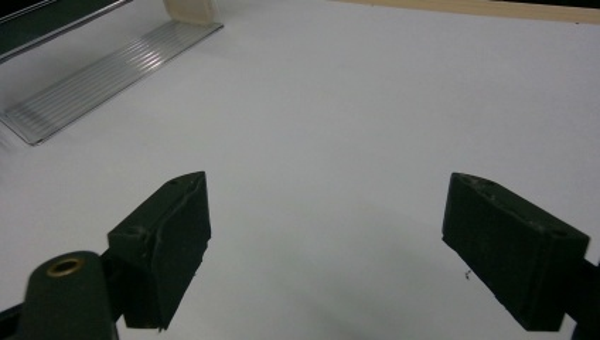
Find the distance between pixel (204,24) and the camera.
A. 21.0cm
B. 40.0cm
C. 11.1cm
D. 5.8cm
B. 40.0cm

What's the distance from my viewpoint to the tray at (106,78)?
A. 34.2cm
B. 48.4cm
A. 34.2cm

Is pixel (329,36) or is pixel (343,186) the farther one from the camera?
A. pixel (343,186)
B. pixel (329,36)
B. pixel (329,36)

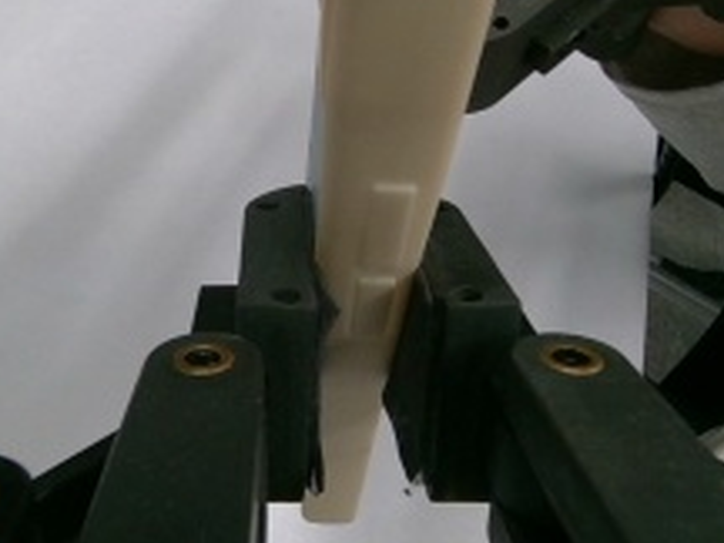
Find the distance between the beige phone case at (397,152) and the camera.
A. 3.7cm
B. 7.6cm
B. 7.6cm

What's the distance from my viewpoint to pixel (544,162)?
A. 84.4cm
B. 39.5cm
B. 39.5cm

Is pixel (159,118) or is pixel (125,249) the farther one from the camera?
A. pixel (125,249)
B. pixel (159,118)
B. pixel (159,118)

